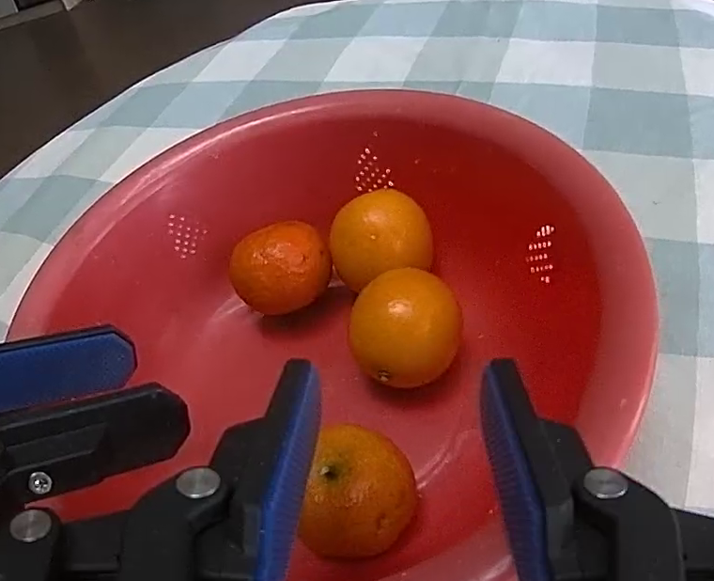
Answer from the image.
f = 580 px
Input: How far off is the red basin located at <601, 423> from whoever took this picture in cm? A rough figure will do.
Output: 11
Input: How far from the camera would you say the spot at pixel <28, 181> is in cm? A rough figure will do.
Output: 35
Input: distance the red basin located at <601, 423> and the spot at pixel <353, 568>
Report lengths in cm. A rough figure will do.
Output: 8
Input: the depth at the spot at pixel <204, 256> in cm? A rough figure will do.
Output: 23
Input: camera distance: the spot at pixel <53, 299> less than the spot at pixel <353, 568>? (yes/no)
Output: No.
